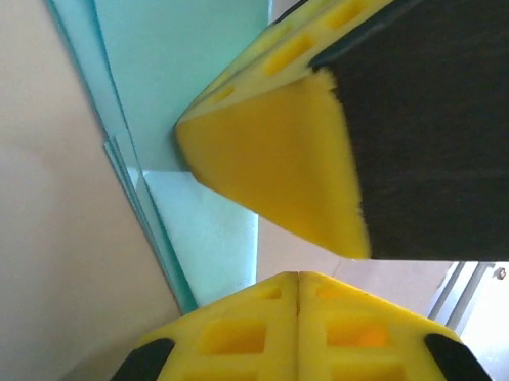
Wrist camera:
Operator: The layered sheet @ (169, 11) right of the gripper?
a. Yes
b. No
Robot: b. No
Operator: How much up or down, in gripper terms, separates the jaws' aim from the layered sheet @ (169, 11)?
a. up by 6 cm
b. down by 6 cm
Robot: a. up by 6 cm
